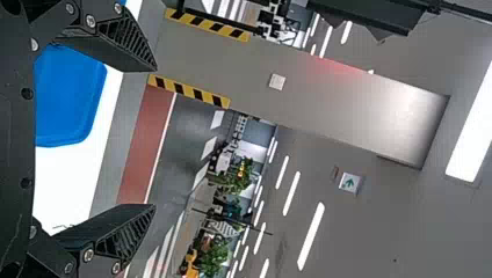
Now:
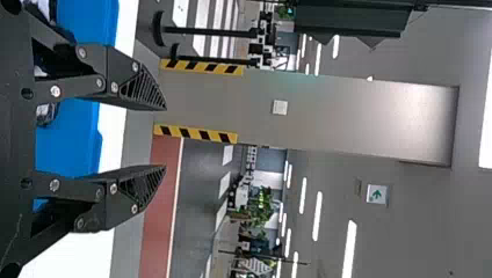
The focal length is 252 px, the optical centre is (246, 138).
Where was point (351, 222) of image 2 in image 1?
[320, 204]
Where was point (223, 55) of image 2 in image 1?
[231, 16]
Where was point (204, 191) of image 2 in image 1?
[188, 151]
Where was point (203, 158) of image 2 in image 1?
[193, 118]
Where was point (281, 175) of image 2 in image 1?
[265, 149]
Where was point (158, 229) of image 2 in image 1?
[137, 178]
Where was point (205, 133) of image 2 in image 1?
[199, 93]
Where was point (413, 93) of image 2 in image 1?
[407, 94]
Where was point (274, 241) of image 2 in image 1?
[246, 209]
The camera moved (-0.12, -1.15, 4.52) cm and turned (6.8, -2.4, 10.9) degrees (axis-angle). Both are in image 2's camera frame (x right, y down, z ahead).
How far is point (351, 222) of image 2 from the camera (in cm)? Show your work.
Same point in image 1: (320, 204)
Lens distortion: small
With the camera's turn undone = (320, 204) rotated by (-6.8, 2.4, -10.9) degrees = (349, 221)
Disparity in x = 349 - 351 = -2 px, too small to triangulate
Depth ≈ 420.1 cm
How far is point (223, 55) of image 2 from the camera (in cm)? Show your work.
Same point in image 1: (231, 16)
Lens distortion: small
With the camera's turn undone = (231, 16) rotated by (-6.8, 2.4, -10.9) degrees = (223, 55)
Disparity in x = 223 - 223 = 0 px, too small to triangulate
Depth ≈ 499.3 cm
